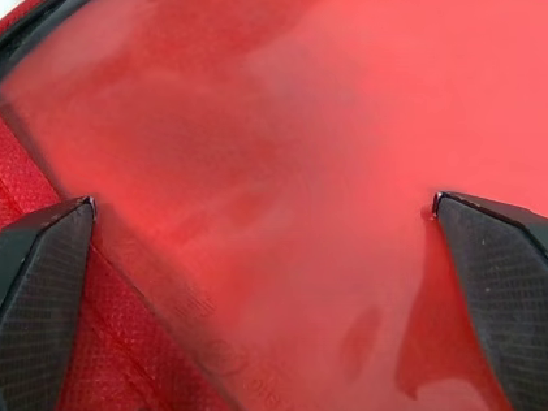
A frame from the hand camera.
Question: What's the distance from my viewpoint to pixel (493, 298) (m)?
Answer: 0.087 m

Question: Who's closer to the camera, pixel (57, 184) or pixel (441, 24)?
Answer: pixel (57, 184)

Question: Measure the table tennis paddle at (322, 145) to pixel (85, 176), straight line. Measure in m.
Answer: 0.051 m

